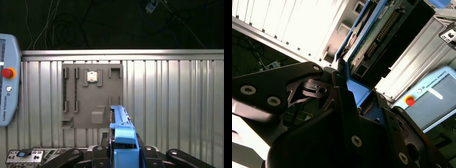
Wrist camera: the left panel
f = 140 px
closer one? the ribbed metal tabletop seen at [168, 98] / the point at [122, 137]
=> point at [122, 137]
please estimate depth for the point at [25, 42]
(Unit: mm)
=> 1288
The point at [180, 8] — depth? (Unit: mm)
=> 1298
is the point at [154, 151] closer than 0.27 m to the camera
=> yep
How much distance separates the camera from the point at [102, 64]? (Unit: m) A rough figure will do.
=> 0.46
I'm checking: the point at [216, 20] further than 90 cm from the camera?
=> yep
